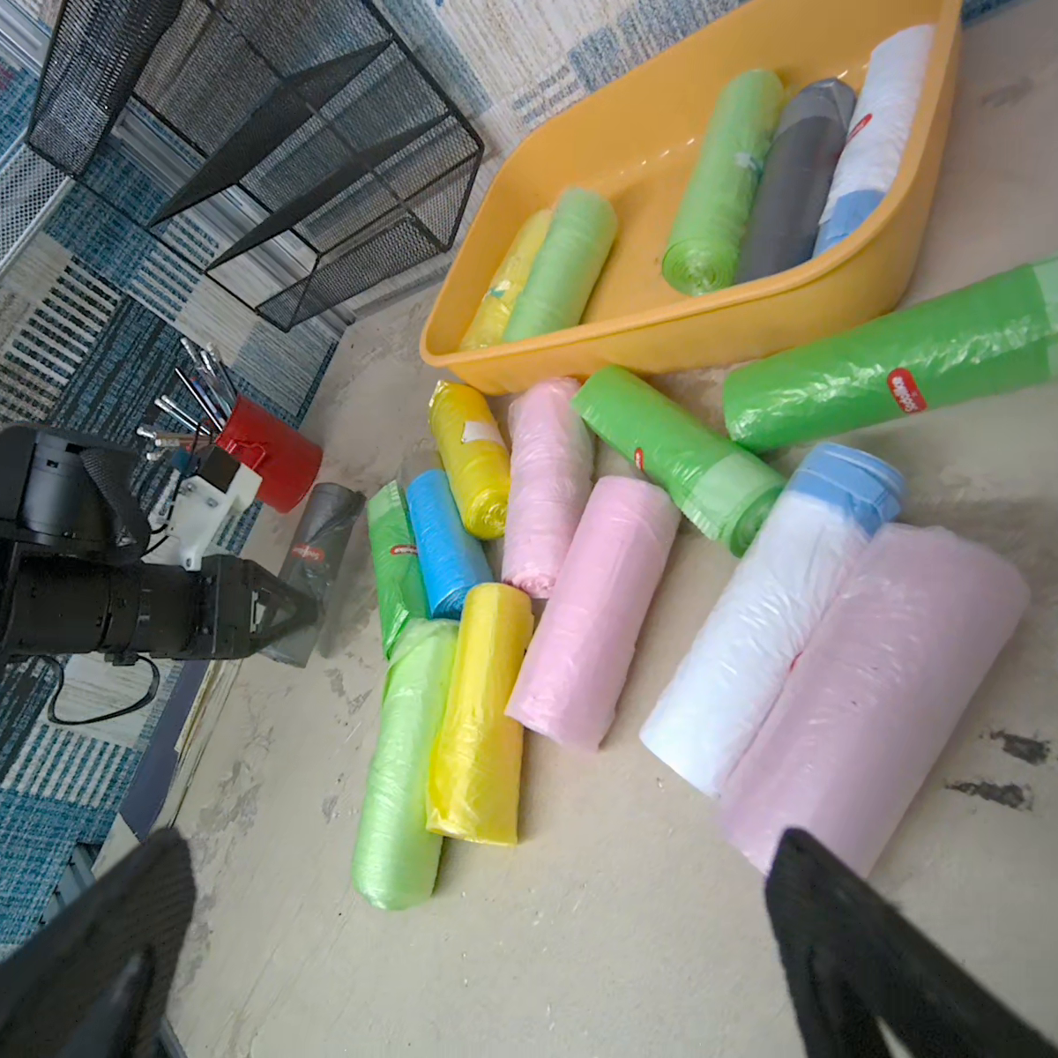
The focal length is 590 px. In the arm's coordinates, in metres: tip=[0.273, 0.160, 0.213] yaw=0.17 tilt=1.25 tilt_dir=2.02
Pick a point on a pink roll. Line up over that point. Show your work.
Pink roll: pixel (921, 619)
Spot straight below the gripper: (841, 967)
Gap right in the image ≈ 0.068 m
Gap up in the image ≈ 0.086 m
Image right, in the arm's axes = (cos(yaw), sin(yaw)) = (cos(0.17), sin(0.17)) = (0.986, 0.169)
Image up, in the arm's axes = (-sin(yaw), cos(yaw)) = (-0.169, 0.986)
Move = gap right * image right + gap up * image up = 0.068 * (0.986, 0.169) + 0.086 * (-0.169, 0.986) = (0.053, 0.096) m
New position = tip + move = (0.273, 0.160) + (0.053, 0.096) = (0.326, 0.256) m
Distance to move = sqrt(0.053^2 + 0.096^2) = 0.110 m
Lined up before moving (within 0.02 m)? 0.110 >= 0.02, so no
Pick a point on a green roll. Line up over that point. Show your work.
Green roll: pixel (1050, 321)
Spot straight below the gripper: (841, 967)
Gap right in the image ≈ 0.149 m
Gap up in the image ≈ 0.178 m
Image right, in the arm's axes = (cos(yaw), sin(yaw)) = (cos(0.17), sin(0.17)) = (0.986, 0.169)
Image up, in the arm's axes = (-sin(yaw), cos(yaw)) = (-0.169, 0.986)
Move = gap right * image right + gap up * image up = 0.149 * (0.986, 0.169) + 0.178 * (-0.169, 0.986) = (0.117, 0.201) m
New position = tip + move = (0.273, 0.160) + (0.117, 0.201) = (0.390, 0.361) m
Distance to move = sqrt(0.117^2 + 0.201^2) = 0.233 m
Lined up before moving (within 0.02 m)? 0.233 >= 0.02, so no
